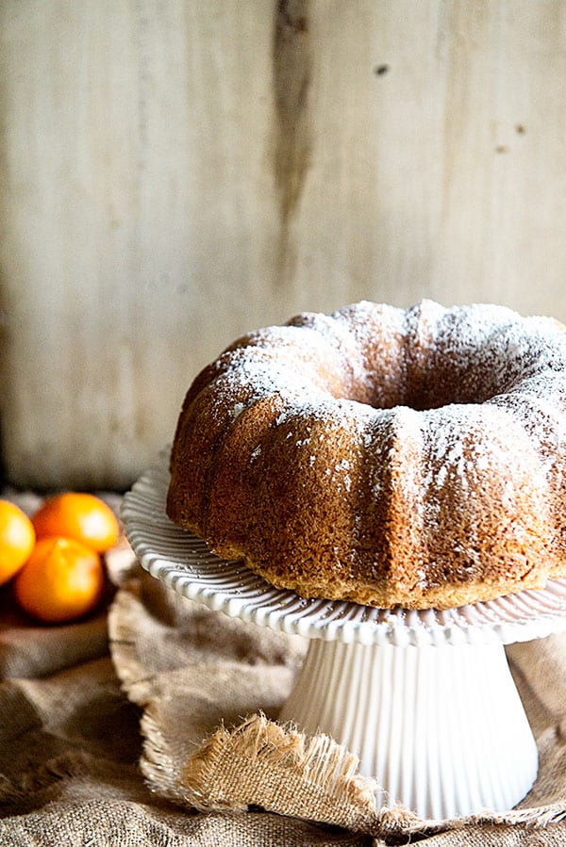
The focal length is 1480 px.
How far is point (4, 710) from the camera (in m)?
0.83
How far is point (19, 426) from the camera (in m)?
1.08
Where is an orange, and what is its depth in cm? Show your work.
Location: (59, 580)
Endpoints: (21, 606), (98, 555)
Span in pixels = sqrt((98 - 21)^2 + (606 - 555)^2) = 92 px
Actual span ≈ 5.6 cm
Depth = focal length * actual span / span in pixels = 1480 * 5.6 / 92 = 90.1 cm
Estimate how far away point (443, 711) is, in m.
0.74
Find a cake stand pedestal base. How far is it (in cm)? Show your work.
Location: (422, 722)
Endpoints: (299, 673), (535, 769)
Span in pixels = sqrt((535 - 299)^2 + (769 - 673)^2) = 255 px
Actual span ≈ 12.6 cm
Depth = focal length * actual span / span in pixels = 1480 * 12.6 / 255 = 73.1 cm
